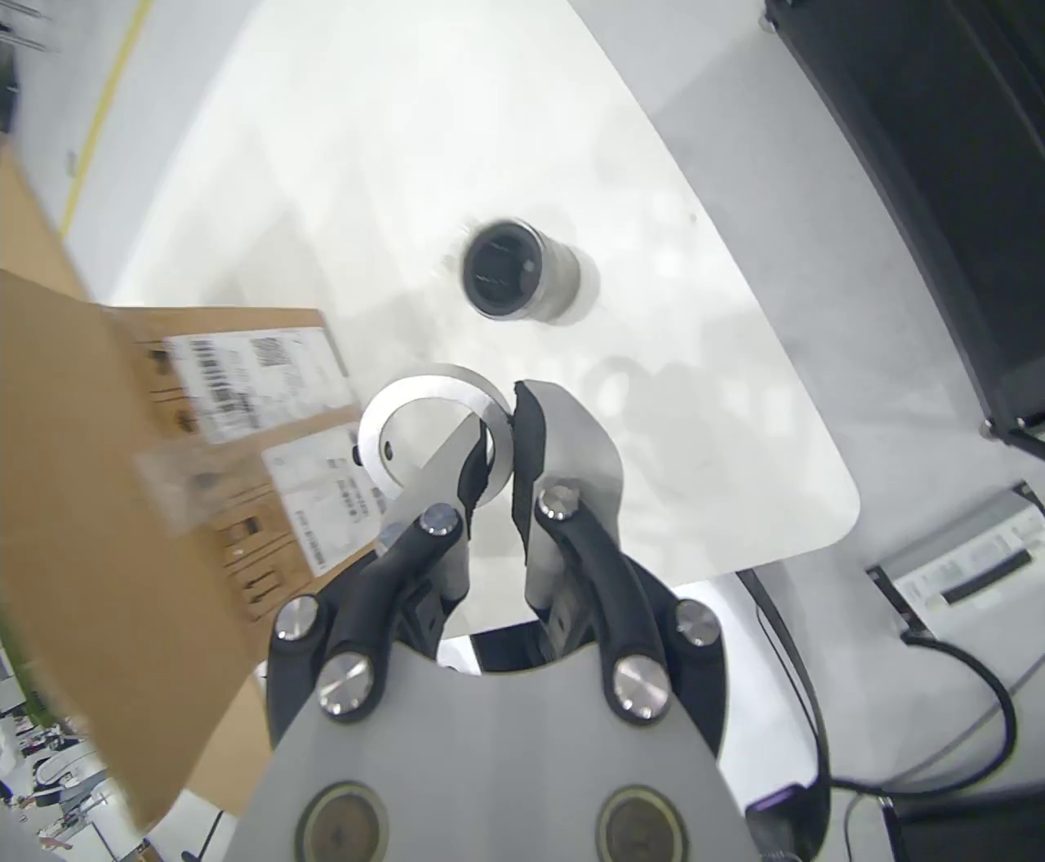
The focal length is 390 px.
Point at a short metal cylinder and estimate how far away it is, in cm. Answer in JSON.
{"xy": [517, 273], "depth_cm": 25.4}
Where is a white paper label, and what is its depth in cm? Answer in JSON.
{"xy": [251, 381], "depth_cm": 28.0}
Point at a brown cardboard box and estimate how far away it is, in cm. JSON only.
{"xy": [153, 555], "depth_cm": 19.3}
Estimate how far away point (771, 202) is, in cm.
64.4
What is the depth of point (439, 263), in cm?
29.4
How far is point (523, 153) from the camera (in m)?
0.25
